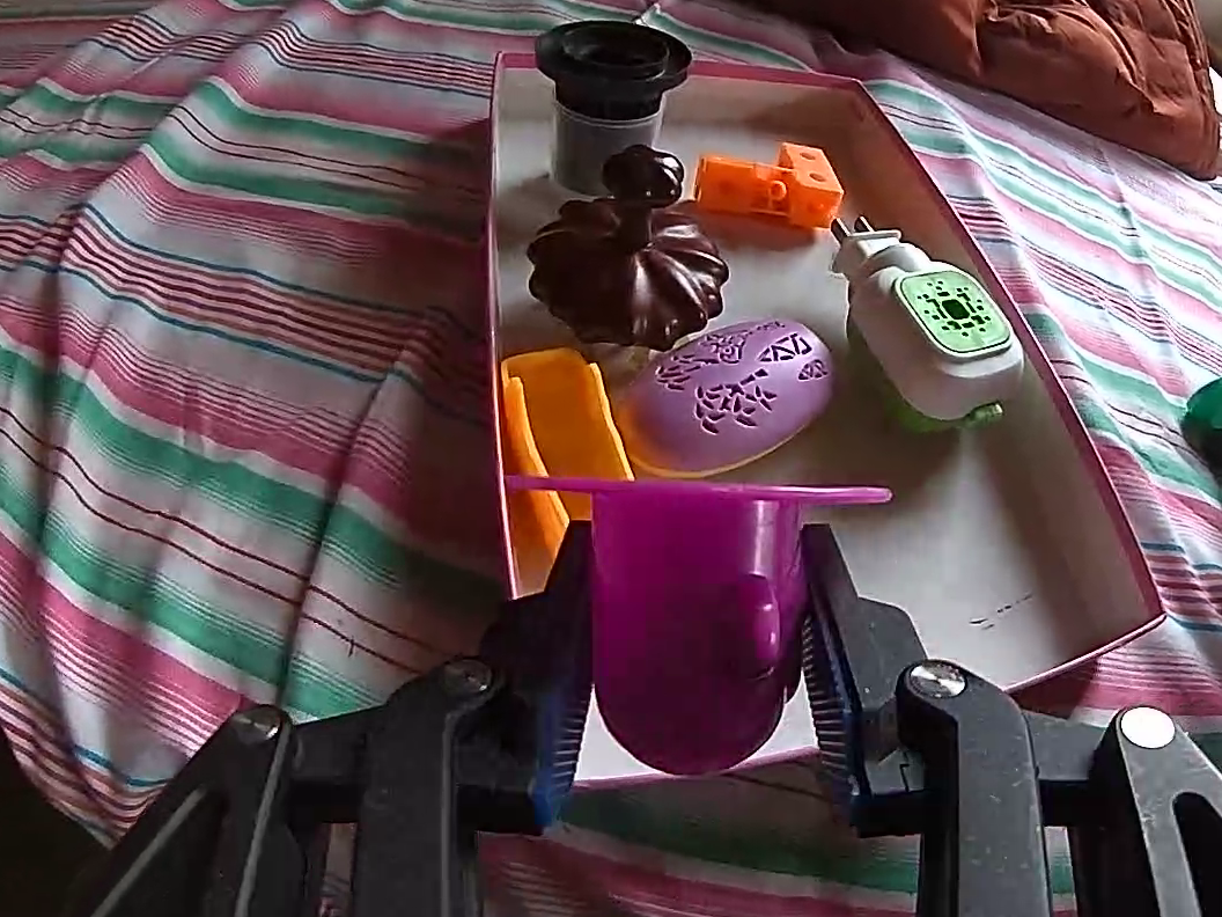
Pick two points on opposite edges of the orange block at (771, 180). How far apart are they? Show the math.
True size ≈ 6.2 cm
Endpoints: (697, 166), (843, 194)
Size in pixels = √((843 − 697)² + (194 − 166)²) = 149 px
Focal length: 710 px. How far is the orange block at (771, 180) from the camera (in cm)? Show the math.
Distance = focal length × true size / size in pixels = 710 × 6.2 / 149 = 29.5 cm
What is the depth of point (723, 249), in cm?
28.1
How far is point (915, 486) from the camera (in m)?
0.226
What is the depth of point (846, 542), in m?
0.207
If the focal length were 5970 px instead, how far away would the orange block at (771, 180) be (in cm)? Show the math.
Distance = focal length × true size / size in pixels = 5970 × 6.2 / 149 = 248.4 cm
